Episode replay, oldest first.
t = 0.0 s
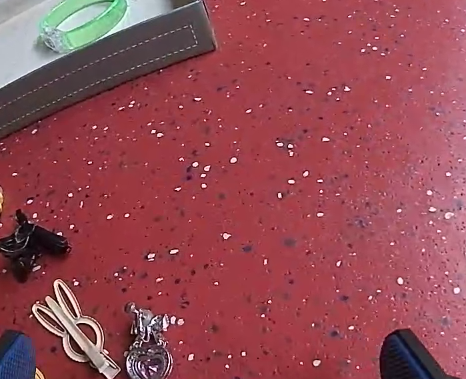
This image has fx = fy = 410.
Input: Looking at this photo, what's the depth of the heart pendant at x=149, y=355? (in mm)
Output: approximately 144 millimeters
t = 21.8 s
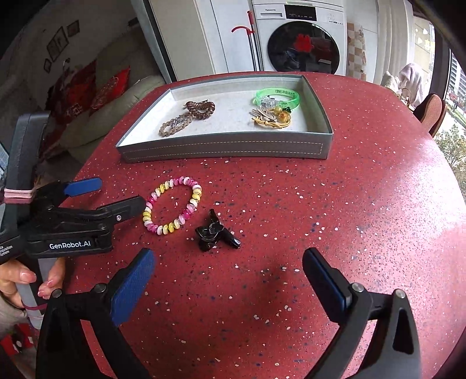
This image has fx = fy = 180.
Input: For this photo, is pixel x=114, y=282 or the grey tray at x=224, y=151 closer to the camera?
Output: pixel x=114, y=282
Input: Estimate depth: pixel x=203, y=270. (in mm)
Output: approximately 141 millimeters
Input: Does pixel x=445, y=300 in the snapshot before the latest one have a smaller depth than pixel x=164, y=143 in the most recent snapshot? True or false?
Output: true
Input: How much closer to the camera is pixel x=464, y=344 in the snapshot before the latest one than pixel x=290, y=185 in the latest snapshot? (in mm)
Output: 46 millimeters
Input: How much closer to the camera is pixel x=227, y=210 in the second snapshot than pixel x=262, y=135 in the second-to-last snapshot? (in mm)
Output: 28 millimeters
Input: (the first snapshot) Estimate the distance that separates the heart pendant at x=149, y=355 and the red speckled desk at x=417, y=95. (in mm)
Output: approximately 176 millimeters
